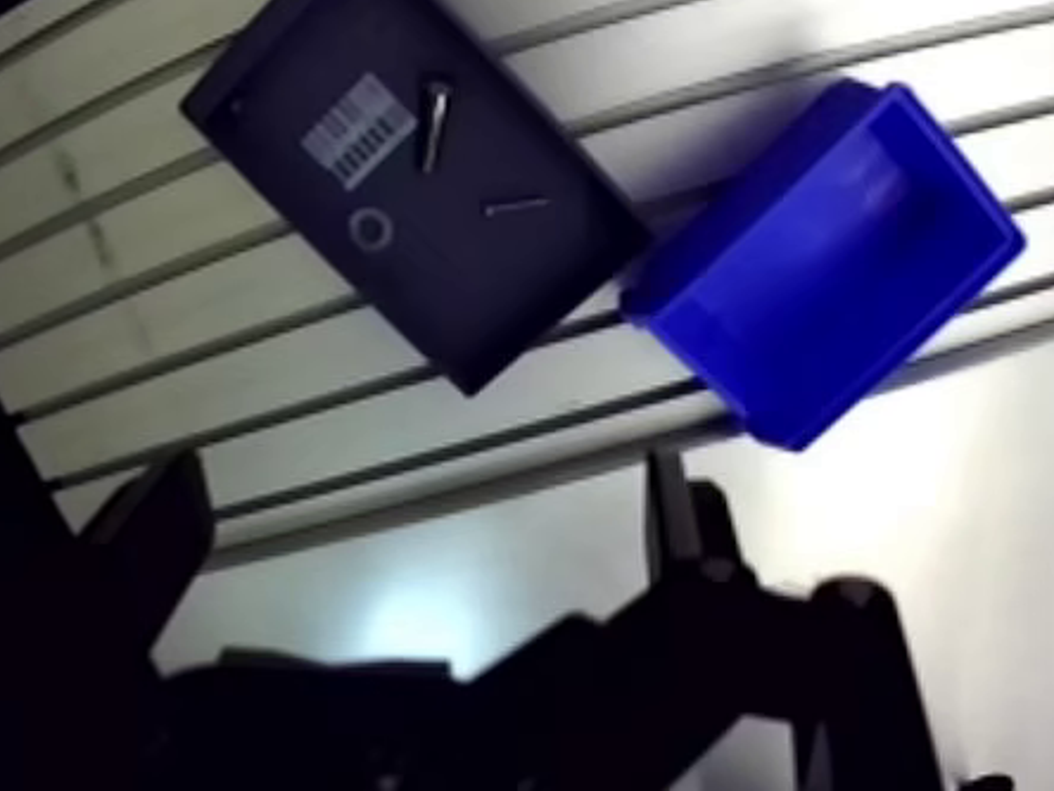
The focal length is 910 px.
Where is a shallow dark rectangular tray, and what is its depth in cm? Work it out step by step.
Location: (473, 281)
Opposite edges: (324, 255), (507, 72)
Apparent size = sqrt((507 - 324)^2 + (255 - 72)^2) = 259 px
Actual size: about 12.7 cm
Depth = focal length * actual size / apparent size = 910 * 12.7 / 259 = 44.6 cm
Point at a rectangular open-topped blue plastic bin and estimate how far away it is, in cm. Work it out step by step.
Location: (855, 233)
Opposite edges: (740, 174), (910, 353)
Apparent size = sqrt((910 - 740)^2 + (353 - 174)^2) = 247 px
Actual size: about 11.7 cm
Depth = focal length * actual size / apparent size = 910 * 11.7 / 247 = 43.1 cm
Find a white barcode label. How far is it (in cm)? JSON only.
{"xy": [364, 129], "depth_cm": 42.7}
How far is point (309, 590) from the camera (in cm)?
53.2
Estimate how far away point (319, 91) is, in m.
0.419
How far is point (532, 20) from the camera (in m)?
0.414
